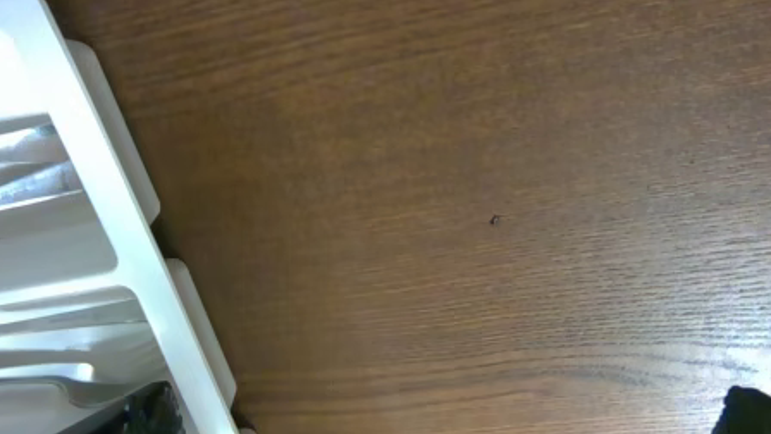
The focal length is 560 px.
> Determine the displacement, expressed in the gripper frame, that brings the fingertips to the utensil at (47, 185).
left by 0.190m, down by 0.027m, forward by 0.168m
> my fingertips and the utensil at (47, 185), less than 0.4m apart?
yes
